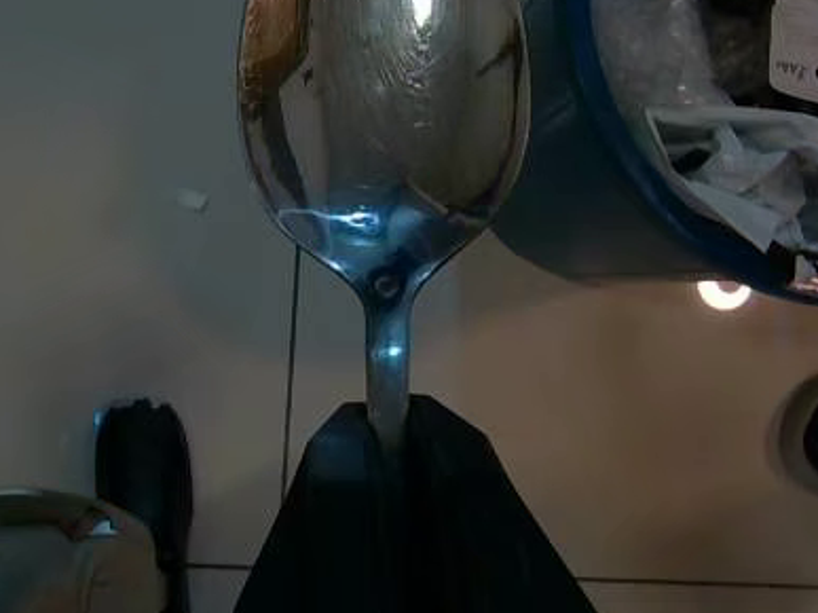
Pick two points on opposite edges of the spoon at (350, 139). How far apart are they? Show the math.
Physical size: about 4.1 cm
Edges: (242, 139), (527, 139)
Size in pixels = 527 - 242 = 285 px
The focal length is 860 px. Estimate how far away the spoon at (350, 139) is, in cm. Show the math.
Depth = focal length * physical size / size in pixels = 860 * 4.1 / 285 = 12.4 cm
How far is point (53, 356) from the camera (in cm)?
61.8
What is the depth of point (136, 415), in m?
0.61
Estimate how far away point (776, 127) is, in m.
0.37
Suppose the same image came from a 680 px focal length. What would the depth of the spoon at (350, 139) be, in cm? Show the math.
Depth = focal length * physical size / size in pixels = 680 * 4.1 / 285 = 9.8 cm
